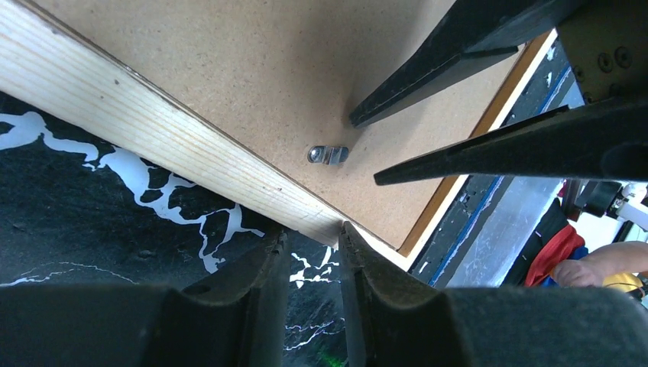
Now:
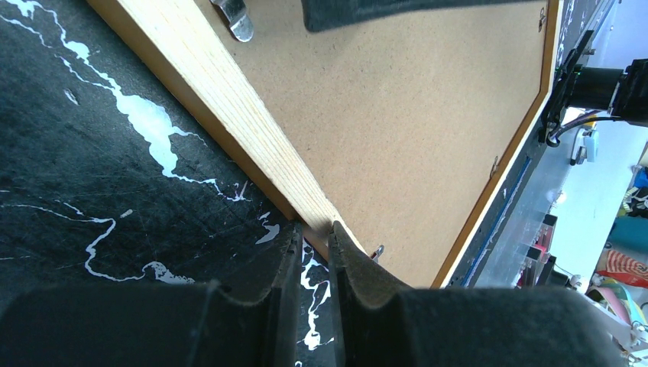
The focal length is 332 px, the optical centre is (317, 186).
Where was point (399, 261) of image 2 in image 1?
[363, 173]
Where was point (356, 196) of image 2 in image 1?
[221, 53]
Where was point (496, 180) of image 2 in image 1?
[534, 52]
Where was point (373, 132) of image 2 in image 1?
out of view
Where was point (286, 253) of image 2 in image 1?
on the gripper
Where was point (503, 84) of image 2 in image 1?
out of view
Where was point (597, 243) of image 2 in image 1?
out of view
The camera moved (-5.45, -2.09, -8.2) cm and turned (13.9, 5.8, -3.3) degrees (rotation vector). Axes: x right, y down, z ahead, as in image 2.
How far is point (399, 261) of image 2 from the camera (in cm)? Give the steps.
In image 1: (363, 173)
Lens distortion: small
Without the rotation = (363, 173) rotated by (-13.9, -5.8, 3.3) degrees = (328, 256)
Shift in x = 328 - 399 = -71 px
Pixels from centre = 328 - 317 = 11 px
Depth = (focal length * move right - pixels from centre * move ahead) / shift = (332 * (-5.45) - 11 * (-8.2)) / (-71) = (-1809.4 - (-90.2)) / (-71) = -1719.2 / (-71) = 24.2 cm
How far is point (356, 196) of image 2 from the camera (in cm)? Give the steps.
In image 1: (221, 53)
Lens distortion: small
Without the rotation = (221, 53) rotated by (-13.9, -5.8, 3.3) degrees = (196, 131)
Shift in x = 196 - 356 = -160 px
Pixels from centre = 196 - 317 = -121 px
Depth = (focal length * move right - pixels from centre * move ahead) / shift = (332 * (-5.45) - (-121) * (-8.2)) / (-160) = (-1809.4 - 992.2) / (-160) = -2801.6 / (-160) = 17.5 cm
